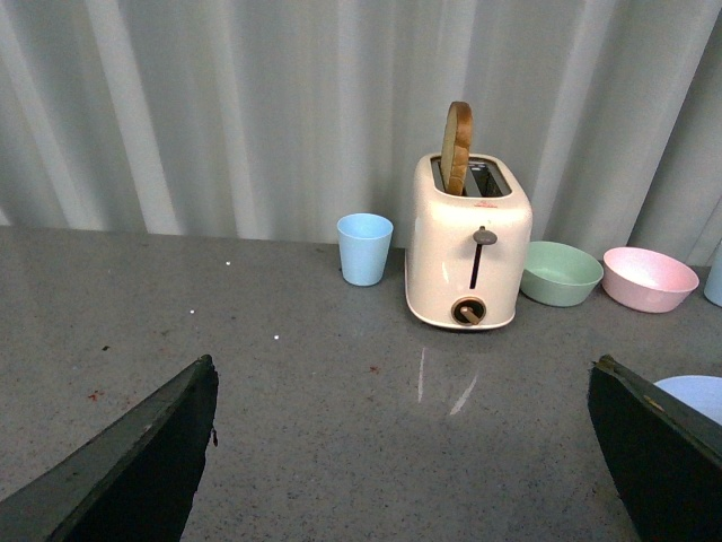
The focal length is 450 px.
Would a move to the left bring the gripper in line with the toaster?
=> no
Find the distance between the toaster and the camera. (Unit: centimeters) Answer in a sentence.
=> The estimated depth of the toaster from the camera is 48 centimeters.
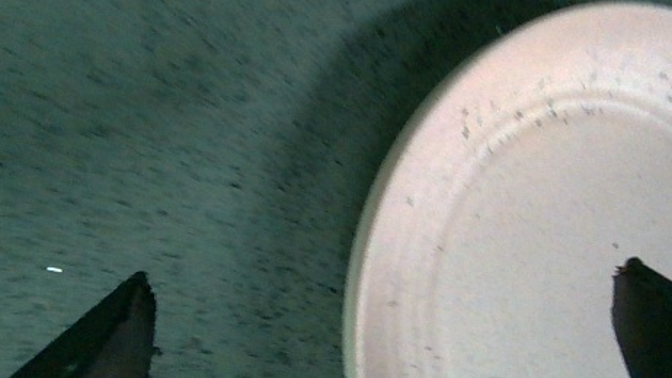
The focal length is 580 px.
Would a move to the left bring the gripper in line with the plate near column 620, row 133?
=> no
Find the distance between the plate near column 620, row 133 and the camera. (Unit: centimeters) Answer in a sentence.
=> The estimated depth of the plate near column 620, row 133 from the camera is 23 centimeters.
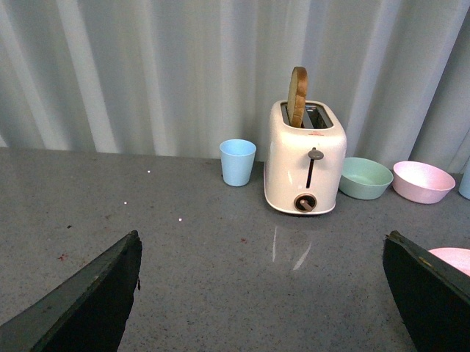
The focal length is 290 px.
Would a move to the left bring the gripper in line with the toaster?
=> no
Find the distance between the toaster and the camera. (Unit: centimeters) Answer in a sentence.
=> The estimated depth of the toaster from the camera is 48 centimeters.
